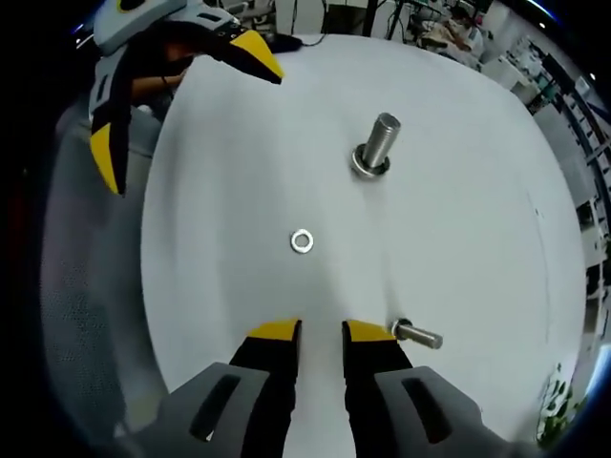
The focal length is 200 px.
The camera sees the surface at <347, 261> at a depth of 16.0 centimetres.
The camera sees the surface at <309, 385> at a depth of 13.1 centimetres.
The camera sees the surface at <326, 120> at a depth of 19.9 centimetres.
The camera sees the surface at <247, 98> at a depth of 20.9 centimetres.
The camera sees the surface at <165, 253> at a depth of 15.6 centimetres.
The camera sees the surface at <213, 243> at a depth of 16.0 centimetres.
